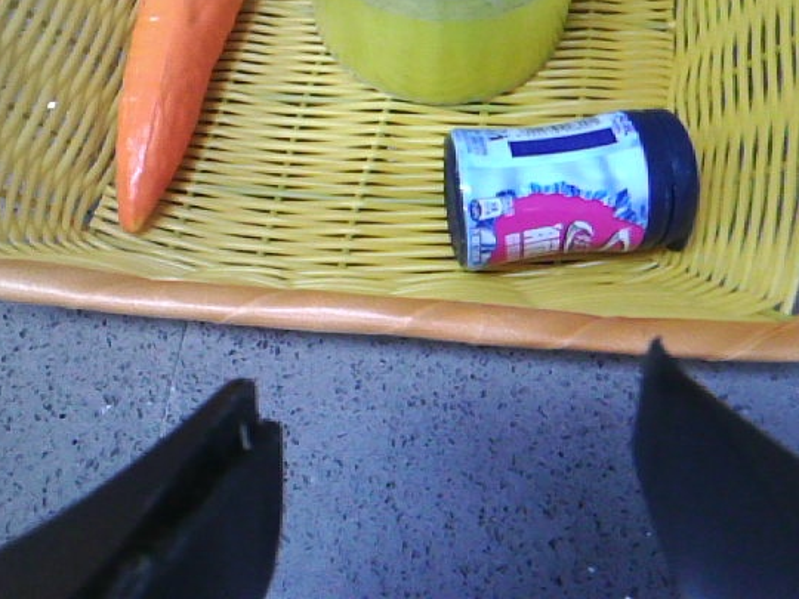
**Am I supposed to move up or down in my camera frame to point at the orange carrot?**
up

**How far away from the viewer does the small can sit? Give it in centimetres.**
22.8

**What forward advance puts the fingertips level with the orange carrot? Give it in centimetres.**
18.4

